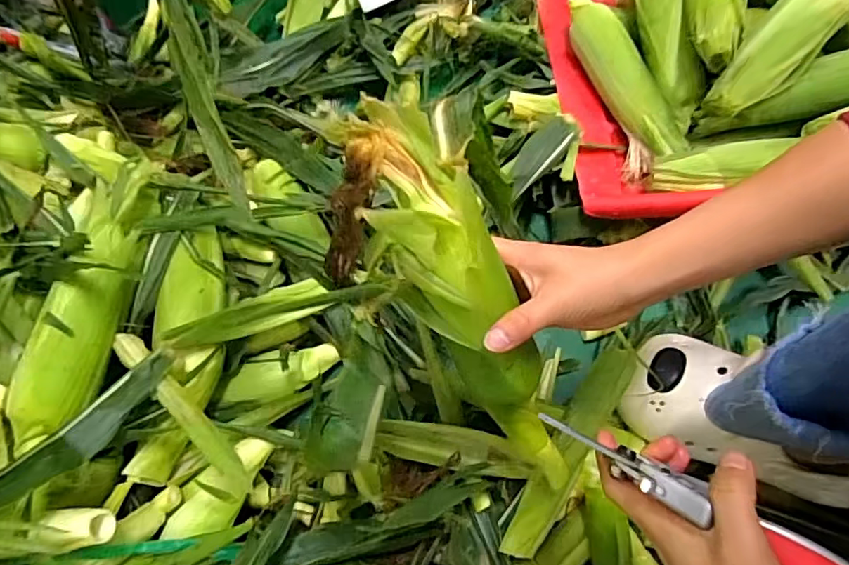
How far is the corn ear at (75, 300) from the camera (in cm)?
48.4
